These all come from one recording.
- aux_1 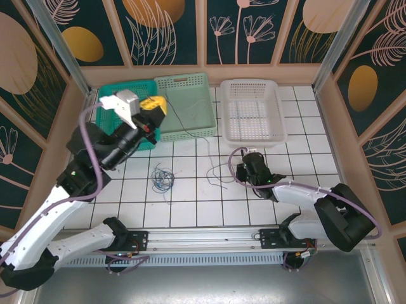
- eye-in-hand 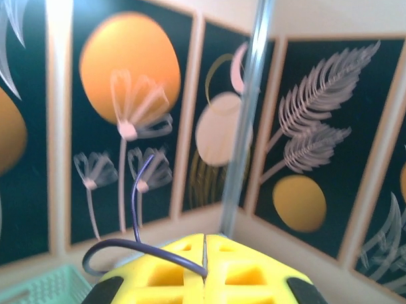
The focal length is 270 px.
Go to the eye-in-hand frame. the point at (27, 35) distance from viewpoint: 482 mm
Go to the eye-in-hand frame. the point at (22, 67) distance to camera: 491 mm
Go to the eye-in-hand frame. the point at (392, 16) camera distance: 621 mm
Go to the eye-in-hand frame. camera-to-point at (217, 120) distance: 883 mm
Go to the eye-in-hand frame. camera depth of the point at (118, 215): 725 mm
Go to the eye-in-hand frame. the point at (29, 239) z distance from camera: 585 mm
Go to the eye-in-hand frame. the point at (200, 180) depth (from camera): 911 mm
